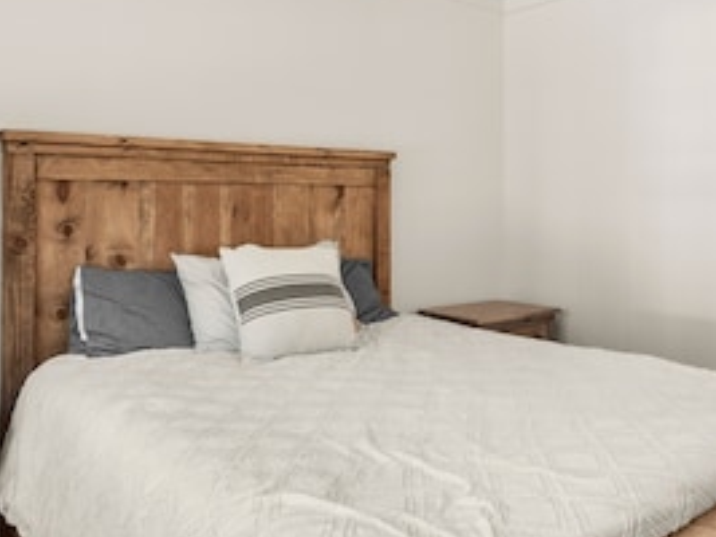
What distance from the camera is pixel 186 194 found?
2.99m

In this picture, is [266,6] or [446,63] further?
[446,63]

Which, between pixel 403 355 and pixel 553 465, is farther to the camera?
pixel 403 355

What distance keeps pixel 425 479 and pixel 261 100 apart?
85.6 inches

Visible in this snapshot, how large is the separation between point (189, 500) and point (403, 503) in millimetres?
409

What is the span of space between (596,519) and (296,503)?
525mm

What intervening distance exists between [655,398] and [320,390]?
0.92 metres

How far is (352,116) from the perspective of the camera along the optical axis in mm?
3513

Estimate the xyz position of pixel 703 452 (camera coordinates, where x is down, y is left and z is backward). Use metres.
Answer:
(0.39, -0.75, -1.55)

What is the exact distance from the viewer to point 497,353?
2513mm

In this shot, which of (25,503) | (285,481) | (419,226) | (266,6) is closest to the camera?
(285,481)

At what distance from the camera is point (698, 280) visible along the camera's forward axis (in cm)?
322

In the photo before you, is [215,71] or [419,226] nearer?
[215,71]

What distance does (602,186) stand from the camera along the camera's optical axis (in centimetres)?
361

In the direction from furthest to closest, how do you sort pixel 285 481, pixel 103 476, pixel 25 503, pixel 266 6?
pixel 266 6 > pixel 25 503 > pixel 103 476 > pixel 285 481

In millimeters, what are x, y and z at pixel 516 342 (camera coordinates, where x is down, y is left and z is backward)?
(265, -595, -2700)

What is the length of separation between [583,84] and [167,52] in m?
2.06

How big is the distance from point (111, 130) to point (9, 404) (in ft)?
3.32

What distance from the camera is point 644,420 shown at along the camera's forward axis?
1.75 metres

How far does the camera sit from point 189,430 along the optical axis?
5.79 ft

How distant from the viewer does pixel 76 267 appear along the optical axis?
276cm

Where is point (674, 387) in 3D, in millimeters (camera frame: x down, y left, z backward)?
(330, -890, -2004)

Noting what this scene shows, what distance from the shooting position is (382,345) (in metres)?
2.70
